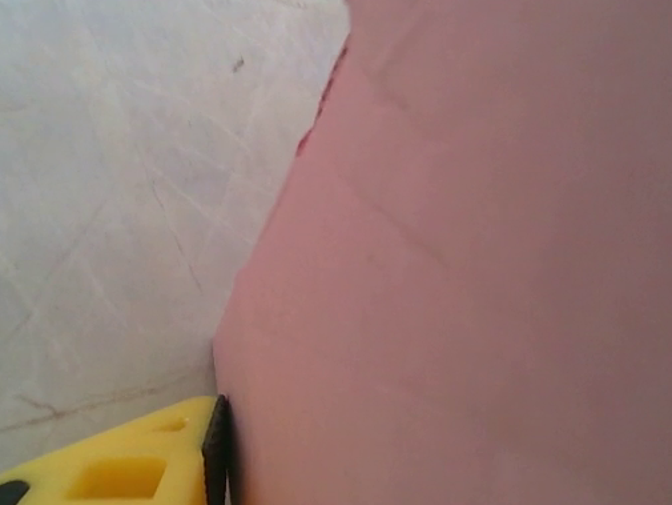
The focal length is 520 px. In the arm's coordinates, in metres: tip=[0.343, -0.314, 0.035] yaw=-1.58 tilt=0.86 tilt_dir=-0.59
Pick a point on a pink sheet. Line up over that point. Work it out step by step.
Pink sheet: at (458, 339)
Spot straight below the gripper: (266, 423)
Error right in the picture ≈ -0.005 m, ignoring height (the point only appears right of the landing spot because of the viewpoint)
Error up in the picture ≈ 0.014 m
Picture right, in the arm's axes = (cos(yaw), sin(yaw)) = (cos(-1.58), sin(-1.58)) = (-0.009, -1.000)
Picture up, in the arm's axes = (-sin(yaw), cos(yaw)) = (1.000, -0.009)
Move = error right × picture right + error up × picture up = -0.005 × (-0.009, -1.000) + 0.014 × (1.000, -0.009) = (0.014, 0.005) m
New position = tip + move = (0.343, -0.314) + (0.014, 0.005) = (0.357, -0.309) m
Distance to move = √(0.014² + 0.005²) = 0.015 m
Lined up already (within 0.02 m)? 0.015 < 0.02, so yes
